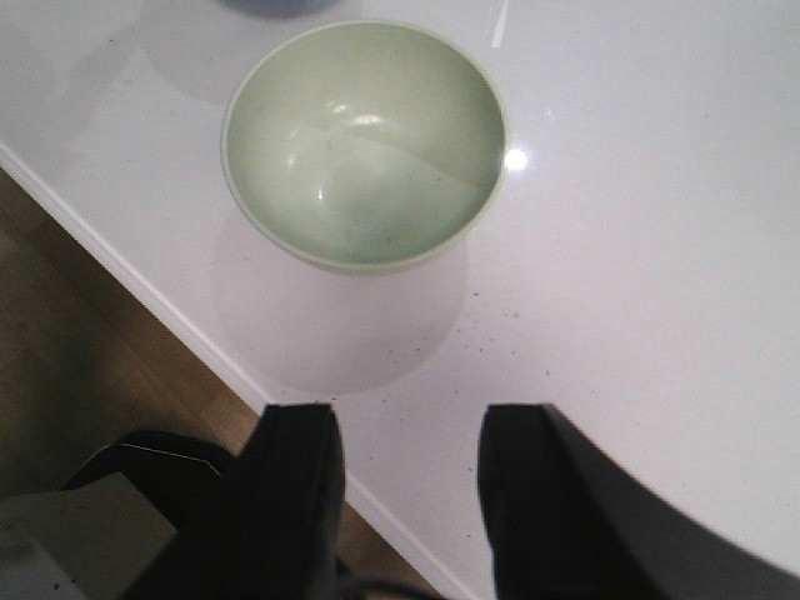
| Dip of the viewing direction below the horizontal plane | 71° |
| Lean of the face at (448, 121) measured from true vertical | 29° |
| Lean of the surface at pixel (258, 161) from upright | 25° |
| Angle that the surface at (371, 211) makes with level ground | 10° |
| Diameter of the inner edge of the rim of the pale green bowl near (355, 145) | 12 cm |
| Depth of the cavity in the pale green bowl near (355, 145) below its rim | 6 cm |
